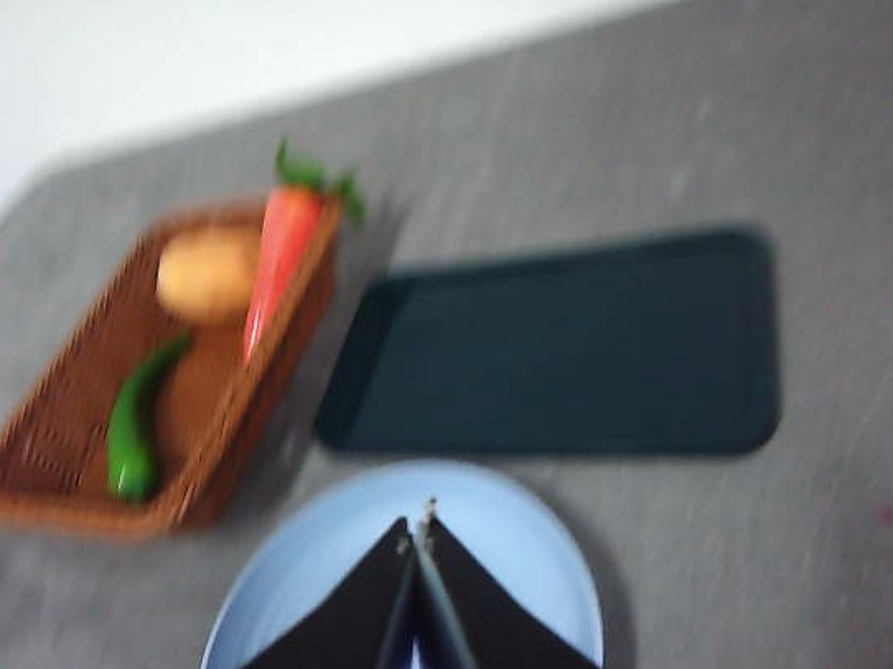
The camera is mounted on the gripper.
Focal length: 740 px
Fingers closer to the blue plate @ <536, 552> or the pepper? The blue plate.
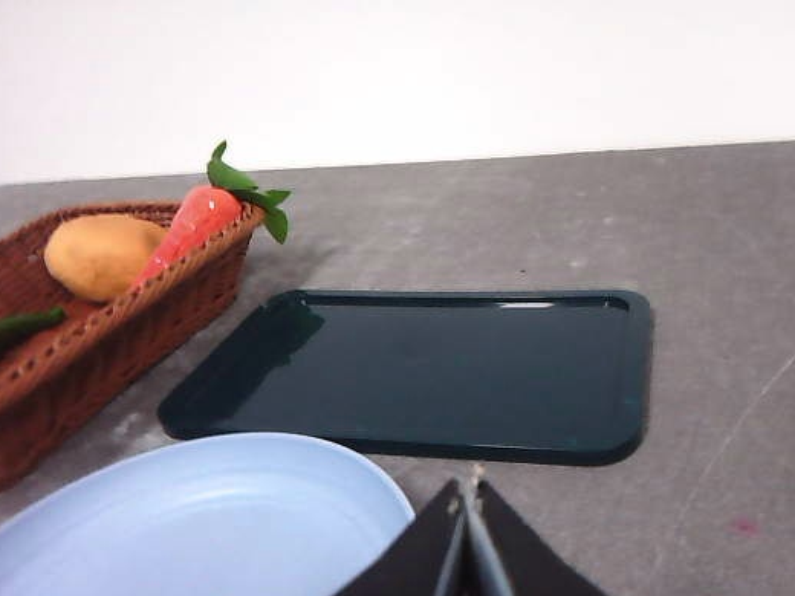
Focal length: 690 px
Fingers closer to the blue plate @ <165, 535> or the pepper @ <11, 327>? The blue plate.
